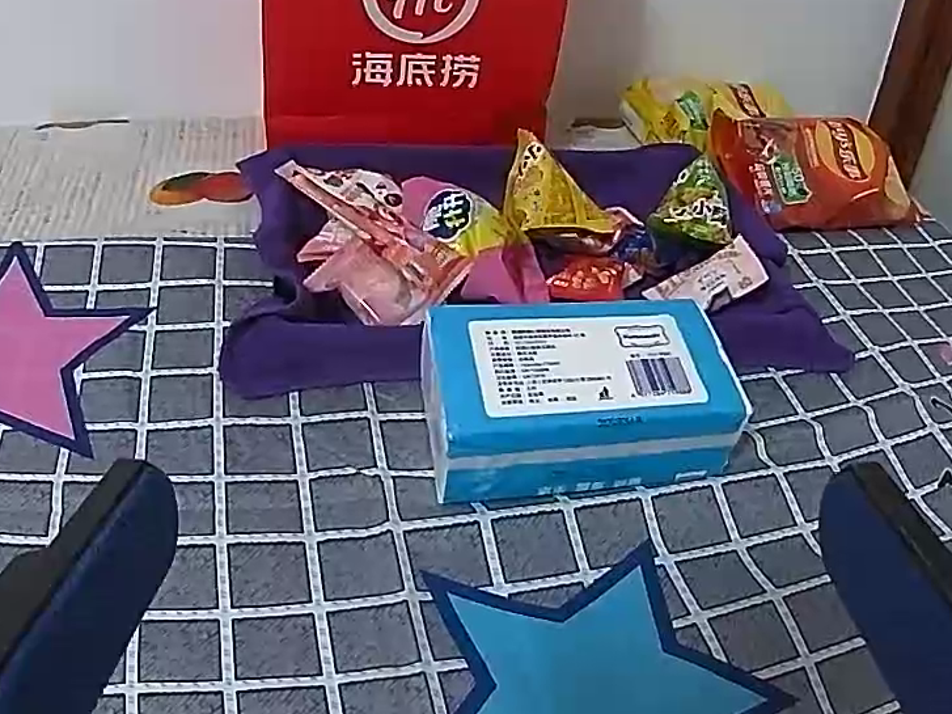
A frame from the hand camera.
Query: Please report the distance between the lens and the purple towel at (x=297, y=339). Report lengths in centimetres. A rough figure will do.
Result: 42 centimetres
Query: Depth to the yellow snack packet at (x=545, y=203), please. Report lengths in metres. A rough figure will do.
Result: 0.53 metres
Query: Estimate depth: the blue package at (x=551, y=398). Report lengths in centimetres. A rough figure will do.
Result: 38 centimetres
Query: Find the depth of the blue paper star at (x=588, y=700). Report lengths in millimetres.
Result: 302 millimetres
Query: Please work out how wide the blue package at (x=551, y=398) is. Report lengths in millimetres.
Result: 98 millimetres
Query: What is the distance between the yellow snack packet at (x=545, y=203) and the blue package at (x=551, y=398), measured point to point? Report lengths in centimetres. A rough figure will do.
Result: 18 centimetres
